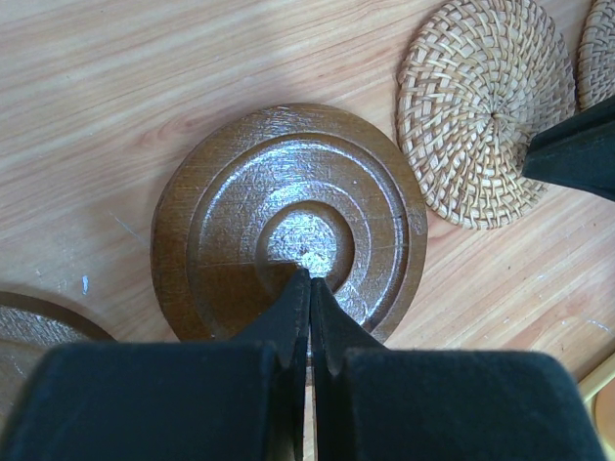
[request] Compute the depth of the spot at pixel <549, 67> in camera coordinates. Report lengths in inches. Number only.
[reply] 7
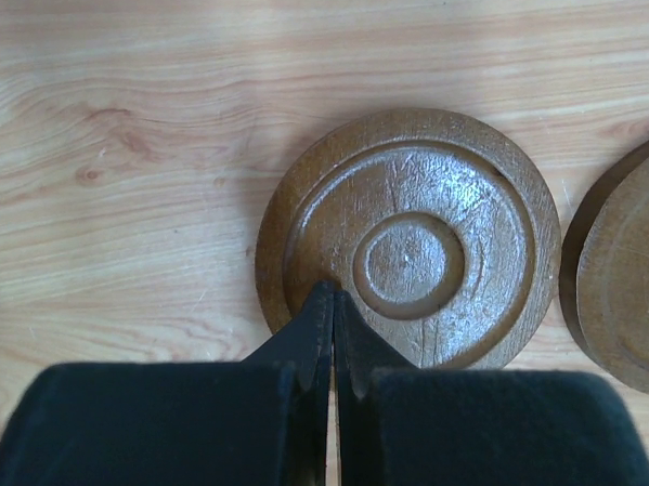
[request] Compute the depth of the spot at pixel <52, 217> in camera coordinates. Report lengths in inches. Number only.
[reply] 6
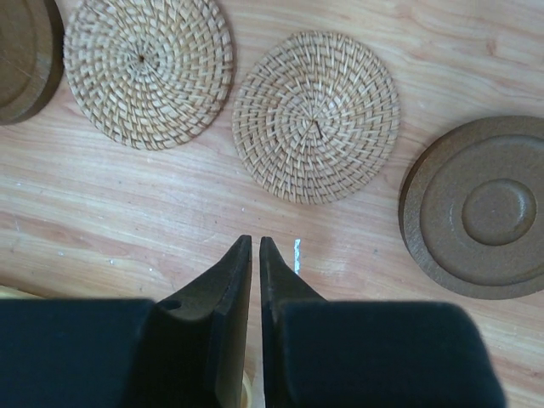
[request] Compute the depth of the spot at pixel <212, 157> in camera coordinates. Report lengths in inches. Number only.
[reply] 8
